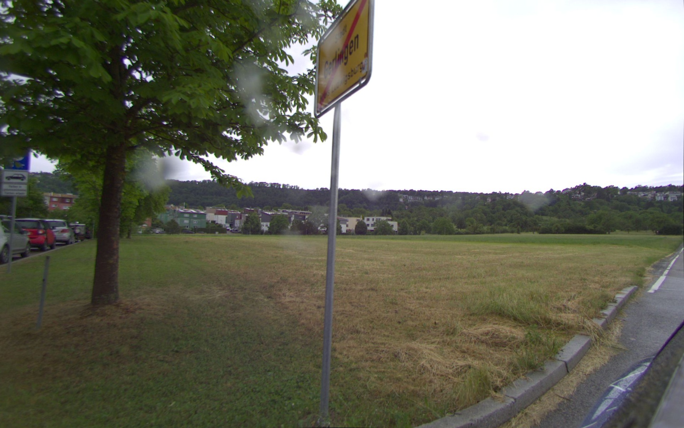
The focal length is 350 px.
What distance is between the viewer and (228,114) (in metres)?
3.71

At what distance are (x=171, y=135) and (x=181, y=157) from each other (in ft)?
2.60

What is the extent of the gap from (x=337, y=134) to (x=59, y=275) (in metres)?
8.93

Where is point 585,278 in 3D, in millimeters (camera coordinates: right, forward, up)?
(6123, 8741, -1622)

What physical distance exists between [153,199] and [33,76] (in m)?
30.0

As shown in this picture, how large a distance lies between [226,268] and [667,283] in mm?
11671

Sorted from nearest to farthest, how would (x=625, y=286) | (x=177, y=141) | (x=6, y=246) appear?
(x=177, y=141)
(x=625, y=286)
(x=6, y=246)

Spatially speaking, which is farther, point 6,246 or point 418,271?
point 6,246

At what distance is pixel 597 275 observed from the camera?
9.89 metres

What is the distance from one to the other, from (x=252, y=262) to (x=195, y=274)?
3.07m

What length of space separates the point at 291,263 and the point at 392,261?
405 cm

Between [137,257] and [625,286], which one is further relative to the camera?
[137,257]

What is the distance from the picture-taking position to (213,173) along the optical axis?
18.0 ft

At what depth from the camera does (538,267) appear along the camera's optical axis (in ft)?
37.9

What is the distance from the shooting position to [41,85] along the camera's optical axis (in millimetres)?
3148

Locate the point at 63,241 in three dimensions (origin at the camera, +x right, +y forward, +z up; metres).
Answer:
(-17.21, 22.22, -1.91)

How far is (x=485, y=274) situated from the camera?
377 inches

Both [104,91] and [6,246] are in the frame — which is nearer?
[104,91]

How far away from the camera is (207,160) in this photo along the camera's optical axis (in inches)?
213

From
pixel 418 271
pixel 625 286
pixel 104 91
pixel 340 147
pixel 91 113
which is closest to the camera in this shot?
pixel 340 147

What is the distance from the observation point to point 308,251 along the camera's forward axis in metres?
18.4

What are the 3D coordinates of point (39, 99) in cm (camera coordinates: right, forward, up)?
(-270, 319, 96)

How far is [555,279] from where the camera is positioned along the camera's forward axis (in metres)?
8.43
